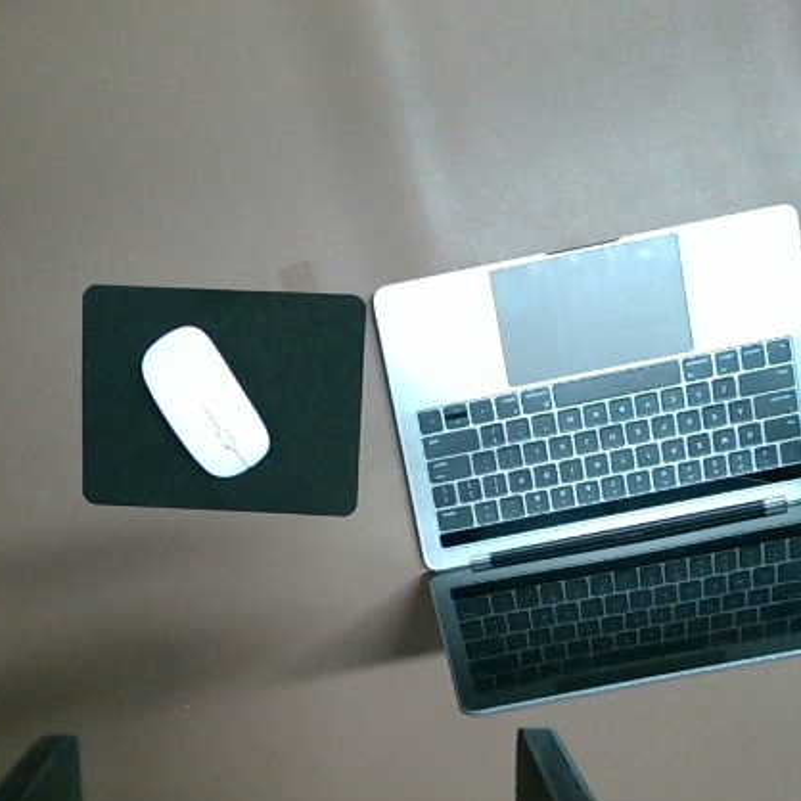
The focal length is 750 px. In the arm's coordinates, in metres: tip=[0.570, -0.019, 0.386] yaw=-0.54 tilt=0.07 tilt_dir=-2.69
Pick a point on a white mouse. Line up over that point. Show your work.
White mouse: pixel (200, 397)
Going straight down, the gripper lands at: (354, 477)
Offset right in the image ≈ -0.107 m
Offset up in the image ≈ 0.060 m
Image right, in the arm's axes = (cos(yaw), sin(yaw)) = (cos(-0.54), sin(-0.54)) = (0.858, -0.514)
Image up, in the arm's axes = (-sin(yaw), cos(yaw)) = (0.514, 0.858)
Move = offset right · image right + offset up · image up = -0.107 · (0.858, -0.514) + 0.060 · (0.514, 0.858) = (-0.061, 0.106) m
New position = tip + move = (0.570, -0.019) + (-0.061, 0.106) = (0.509, 0.087) m
Distance to move = √((-0.061)² + 0.106²) = 0.122 m
Lined up before the move (within 0.02 m)? 0.122 ≥ 0.02, so no
